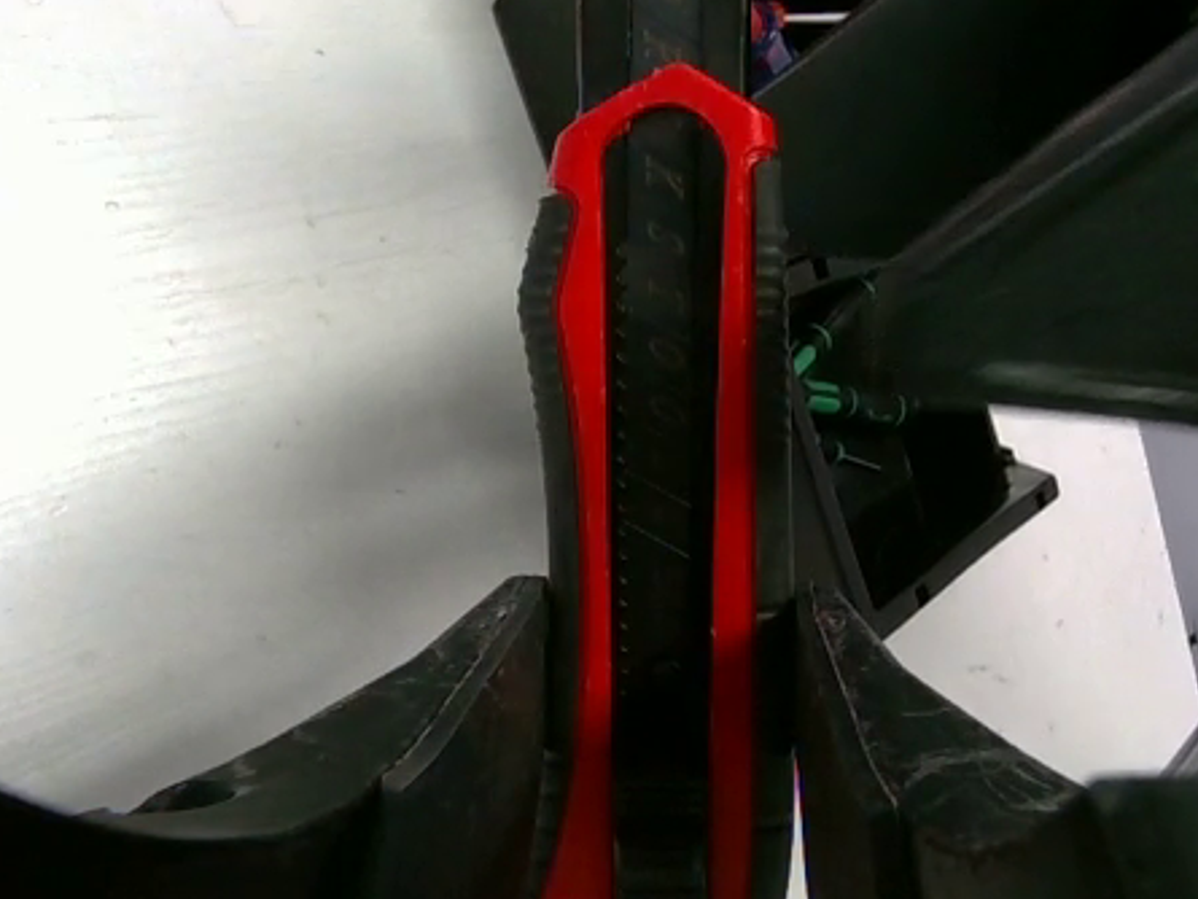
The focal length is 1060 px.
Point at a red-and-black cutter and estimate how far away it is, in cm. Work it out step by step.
Pixel: (655, 265)
Edge pixels: (549, 509), (786, 510)
Apparent span = sqrt((786 - 549)**2 + (510 - 509)**2) = 237 px
Physical span ~ 3.0 cm
Distance = focal length * physical span / apparent span = 1060 * 3.0 / 237 = 13.4 cm
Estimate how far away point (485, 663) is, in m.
0.110
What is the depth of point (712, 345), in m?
0.130
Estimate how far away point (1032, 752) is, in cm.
53.6
